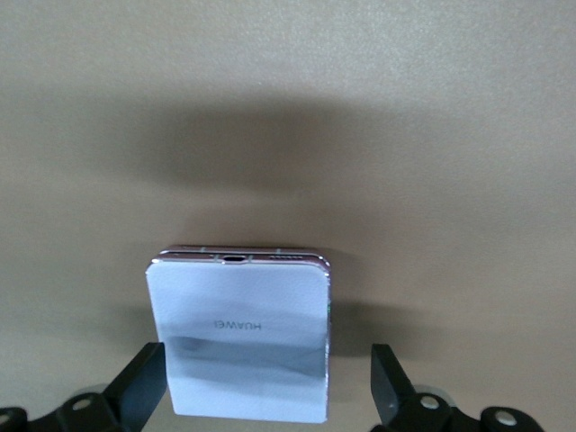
How close are the fingertips to the phone, distance-wise? Roughly is fine.
Answer:
~36 mm
